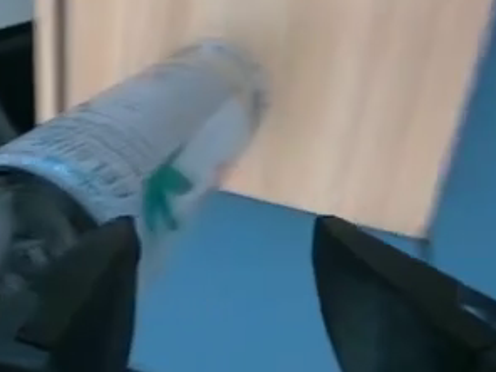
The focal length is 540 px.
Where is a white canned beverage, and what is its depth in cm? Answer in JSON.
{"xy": [126, 158], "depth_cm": 14.3}
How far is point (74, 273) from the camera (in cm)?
7.9
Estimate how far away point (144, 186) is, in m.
0.142
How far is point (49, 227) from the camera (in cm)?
13.1
